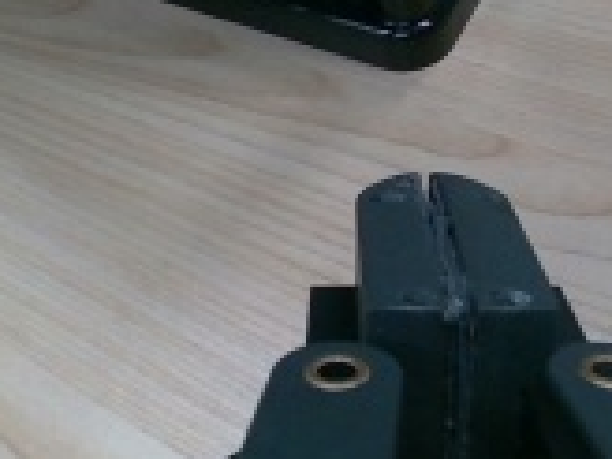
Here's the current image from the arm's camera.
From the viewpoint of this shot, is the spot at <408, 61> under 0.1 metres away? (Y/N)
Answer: N
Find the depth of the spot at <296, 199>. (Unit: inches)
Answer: Maybe 7.6 inches.
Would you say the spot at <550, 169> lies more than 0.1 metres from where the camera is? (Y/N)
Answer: Y
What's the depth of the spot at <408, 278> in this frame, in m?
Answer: About 0.083 metres from the camera.
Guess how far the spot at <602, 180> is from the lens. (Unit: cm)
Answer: Around 17.7 centimetres.
